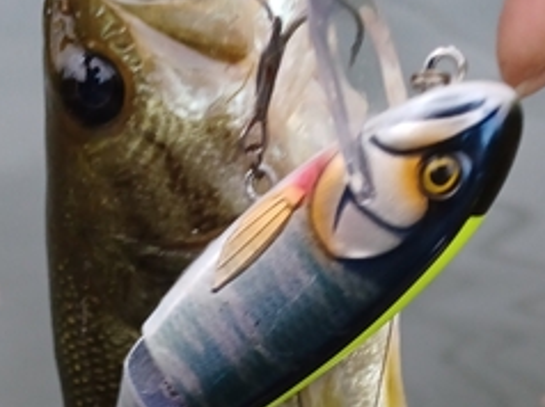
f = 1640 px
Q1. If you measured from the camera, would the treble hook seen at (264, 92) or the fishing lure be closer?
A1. fishing lure

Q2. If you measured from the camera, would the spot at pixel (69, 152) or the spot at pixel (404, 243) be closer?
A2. spot at pixel (404, 243)

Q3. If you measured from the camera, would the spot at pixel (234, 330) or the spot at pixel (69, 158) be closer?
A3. spot at pixel (234, 330)

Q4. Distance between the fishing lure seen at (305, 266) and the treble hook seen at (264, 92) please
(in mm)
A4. 55

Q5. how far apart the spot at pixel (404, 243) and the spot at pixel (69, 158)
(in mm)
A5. 96

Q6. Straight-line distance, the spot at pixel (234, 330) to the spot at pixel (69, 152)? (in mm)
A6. 79

